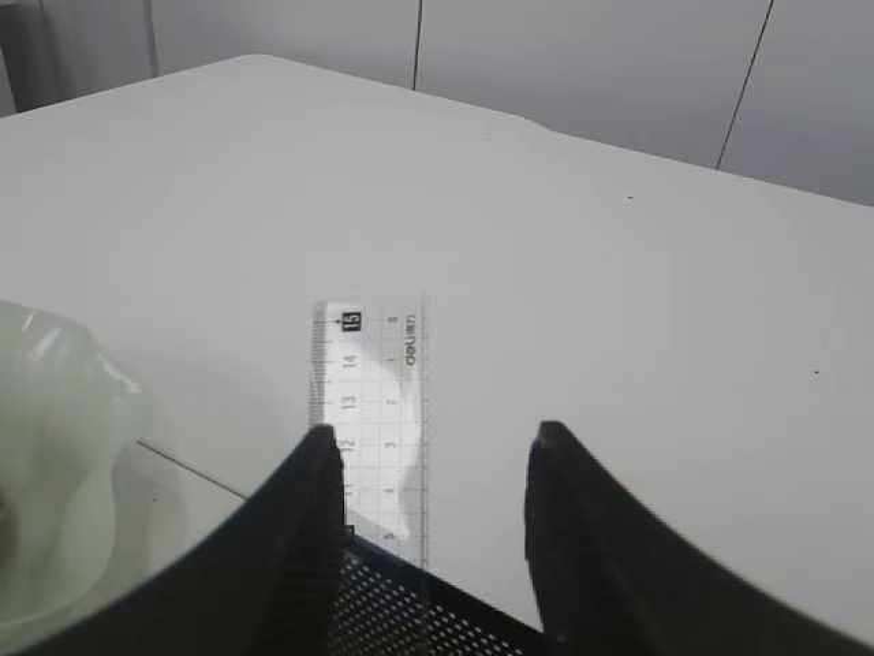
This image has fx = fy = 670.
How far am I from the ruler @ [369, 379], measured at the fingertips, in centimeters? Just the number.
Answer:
4.5
